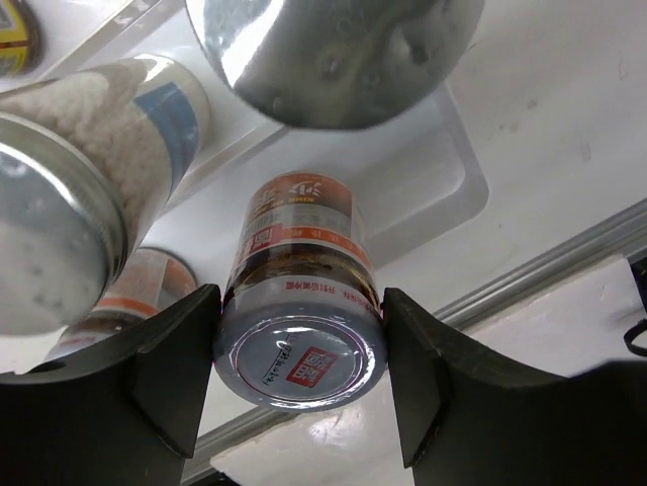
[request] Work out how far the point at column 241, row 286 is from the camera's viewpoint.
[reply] 13.6 cm
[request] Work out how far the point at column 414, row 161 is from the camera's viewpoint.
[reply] 24.4 cm
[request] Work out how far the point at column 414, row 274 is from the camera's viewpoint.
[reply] 29.2 cm
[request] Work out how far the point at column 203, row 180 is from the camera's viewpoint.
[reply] 24.3 cm
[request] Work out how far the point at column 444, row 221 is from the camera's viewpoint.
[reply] 24.3 cm
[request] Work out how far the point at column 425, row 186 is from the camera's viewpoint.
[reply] 25.2 cm
